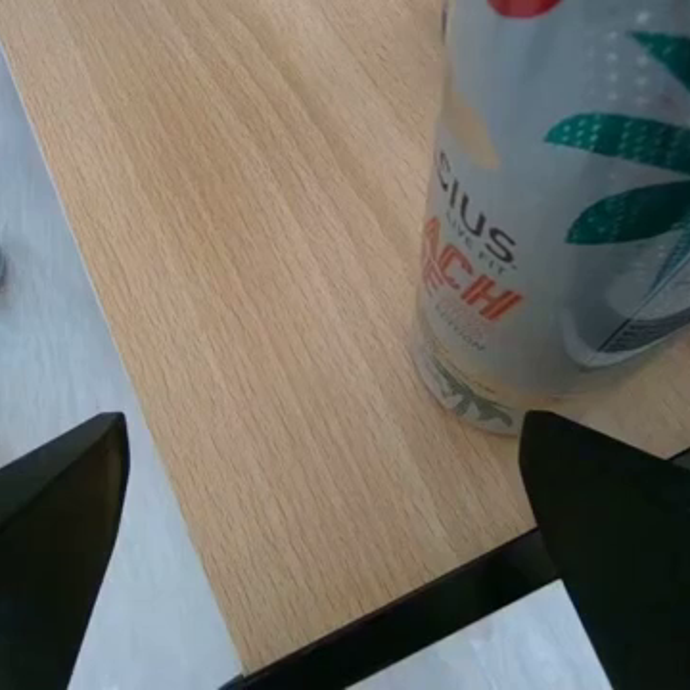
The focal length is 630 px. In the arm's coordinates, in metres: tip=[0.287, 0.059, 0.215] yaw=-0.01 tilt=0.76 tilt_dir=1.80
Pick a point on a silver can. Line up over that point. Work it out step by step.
Silver can: at (618, 192)
Going straight down, the gripper lands at: (365, 504)
Error right in the image ~ 0.040 m
Error up in the image ~ 0.020 m
Image right, in the arm's axes = (cos(yaw), sin(yaw)) = (cos(-0.01), sin(-0.01)) = (1.000, -0.010)
Image up, in the arm's axes = (-sin(yaw), cos(yaw)) = (0.010, 1.000)
Move = error right * image right + error up * image up = 0.040 * (1.000, -0.010) + 0.020 * (0.010, 1.000) = (0.040, 0.020) m
New position = tip + move = (0.287, 0.059) + (0.040, 0.020) = (0.327, 0.079) m
Distance to move = sqrt(0.040**2 + 0.020**2) = 0.045 m
Lined up already (within 0.02 m)? 0.045 >= 0.02, so no
